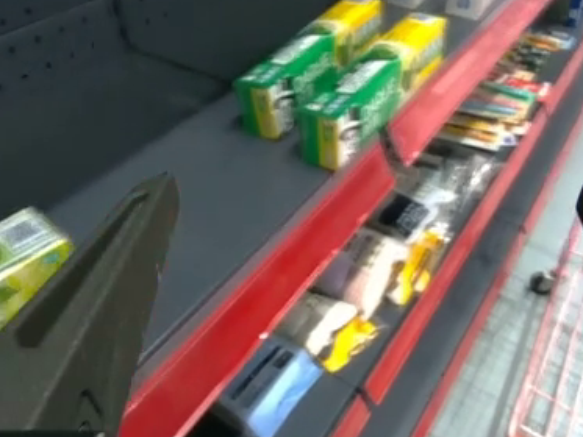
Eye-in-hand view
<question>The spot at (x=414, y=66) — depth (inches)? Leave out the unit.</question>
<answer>16.2</answer>
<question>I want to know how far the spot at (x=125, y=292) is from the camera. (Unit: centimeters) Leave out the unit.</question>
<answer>10.2</answer>
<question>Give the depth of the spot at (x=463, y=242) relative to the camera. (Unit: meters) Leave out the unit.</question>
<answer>0.878</answer>
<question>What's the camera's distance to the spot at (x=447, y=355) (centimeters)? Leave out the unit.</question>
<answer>111.8</answer>
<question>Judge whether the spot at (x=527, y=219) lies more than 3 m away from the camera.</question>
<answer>No.</answer>
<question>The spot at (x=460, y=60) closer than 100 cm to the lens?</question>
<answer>Yes.</answer>
